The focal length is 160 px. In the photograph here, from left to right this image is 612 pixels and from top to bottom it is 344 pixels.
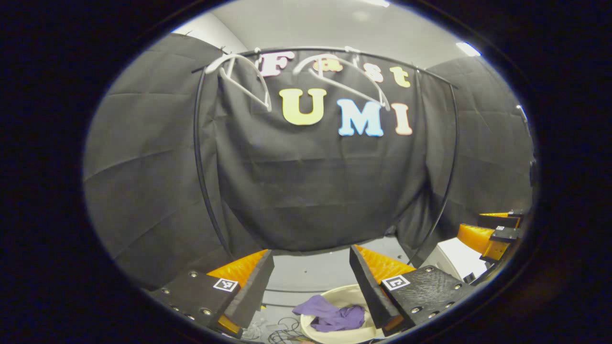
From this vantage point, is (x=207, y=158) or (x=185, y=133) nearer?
(x=185, y=133)

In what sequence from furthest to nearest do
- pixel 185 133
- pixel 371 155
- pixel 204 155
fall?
pixel 371 155, pixel 204 155, pixel 185 133

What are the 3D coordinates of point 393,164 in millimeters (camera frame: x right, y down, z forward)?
(640, -80, 985)

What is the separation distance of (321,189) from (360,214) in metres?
0.359

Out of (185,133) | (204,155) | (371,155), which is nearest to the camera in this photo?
(185,133)

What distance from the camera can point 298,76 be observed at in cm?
89.0

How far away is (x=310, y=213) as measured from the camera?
1.037 metres

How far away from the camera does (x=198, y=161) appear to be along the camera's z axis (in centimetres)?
37.4

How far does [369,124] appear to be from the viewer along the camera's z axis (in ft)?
3.247

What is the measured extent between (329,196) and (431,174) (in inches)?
30.39

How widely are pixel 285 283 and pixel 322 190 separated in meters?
0.822

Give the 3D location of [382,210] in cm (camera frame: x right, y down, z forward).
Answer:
(56.7, 30.4, 100.1)

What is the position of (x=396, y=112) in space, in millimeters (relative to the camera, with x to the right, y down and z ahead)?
(703, -546, 938)

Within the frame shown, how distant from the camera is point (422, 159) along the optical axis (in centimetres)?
89.3

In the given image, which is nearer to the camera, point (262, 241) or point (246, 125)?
point (246, 125)

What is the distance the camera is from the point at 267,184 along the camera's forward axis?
3.299ft

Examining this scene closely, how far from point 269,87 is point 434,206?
1.556 m

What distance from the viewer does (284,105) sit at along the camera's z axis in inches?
36.76

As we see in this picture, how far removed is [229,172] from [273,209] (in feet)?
1.414

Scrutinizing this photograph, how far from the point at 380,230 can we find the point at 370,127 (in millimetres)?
907

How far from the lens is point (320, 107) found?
957 millimetres

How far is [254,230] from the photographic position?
1.066m
